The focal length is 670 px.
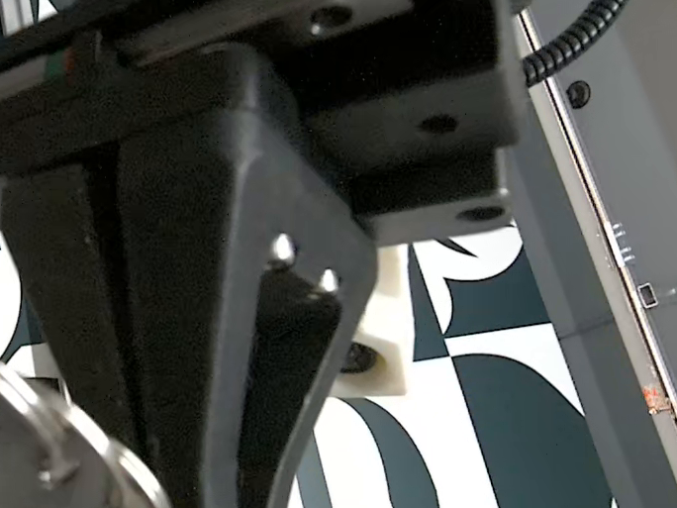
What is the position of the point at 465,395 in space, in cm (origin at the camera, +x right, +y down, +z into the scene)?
(11.9, 14.2, 77.6)

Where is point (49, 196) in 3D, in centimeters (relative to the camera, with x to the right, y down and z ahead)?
(-4.5, -0.9, 9.7)

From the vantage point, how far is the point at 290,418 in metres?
0.127

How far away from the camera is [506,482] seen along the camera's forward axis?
0.759 metres

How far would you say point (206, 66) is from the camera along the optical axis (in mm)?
95

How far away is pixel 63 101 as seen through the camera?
0.321ft

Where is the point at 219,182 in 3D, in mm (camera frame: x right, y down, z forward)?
(-17, -9, 91)

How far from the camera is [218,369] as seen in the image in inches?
3.74

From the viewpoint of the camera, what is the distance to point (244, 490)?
120 mm

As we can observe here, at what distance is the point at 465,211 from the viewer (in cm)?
13.3

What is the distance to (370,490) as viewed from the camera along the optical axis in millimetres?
681

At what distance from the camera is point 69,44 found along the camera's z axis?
101 mm
